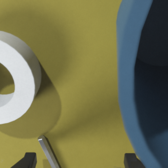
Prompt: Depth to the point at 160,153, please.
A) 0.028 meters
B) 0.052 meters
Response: B)

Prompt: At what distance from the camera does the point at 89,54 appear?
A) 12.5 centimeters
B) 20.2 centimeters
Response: A)

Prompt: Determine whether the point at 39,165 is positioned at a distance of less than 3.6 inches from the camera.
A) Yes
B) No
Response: B)

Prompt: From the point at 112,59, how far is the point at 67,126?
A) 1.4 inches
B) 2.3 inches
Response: B)

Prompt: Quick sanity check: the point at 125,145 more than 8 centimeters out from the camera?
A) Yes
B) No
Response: A)

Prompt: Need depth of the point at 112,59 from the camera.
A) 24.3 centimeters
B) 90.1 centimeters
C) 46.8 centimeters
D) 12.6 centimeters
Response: D)

